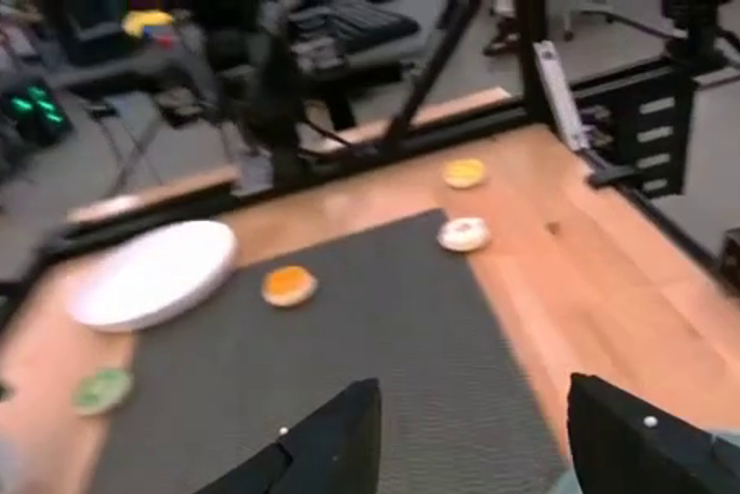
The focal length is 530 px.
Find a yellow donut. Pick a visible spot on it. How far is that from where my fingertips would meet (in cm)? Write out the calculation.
Where the fingertips would meet: at (470, 390), depth ≈ 11.0 cm
Yellow donut: at (289, 285), depth ≈ 53.9 cm
Forward = object depth - fingertip depth = 53.9 - 11.0 = 42.9 cm
Right of the fingertips ≈ -14.5 cm
Down from the fingertips ≈ -3.2 cm
Straight-line distance = sqrt(forward^2 + right^2 + down^2) = sqrt(42.9^2 + (-14.5)^2 + (-3.2)^2) = 45.4 cm
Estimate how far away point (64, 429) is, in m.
0.47
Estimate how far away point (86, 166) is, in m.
3.77
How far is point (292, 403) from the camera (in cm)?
43.3
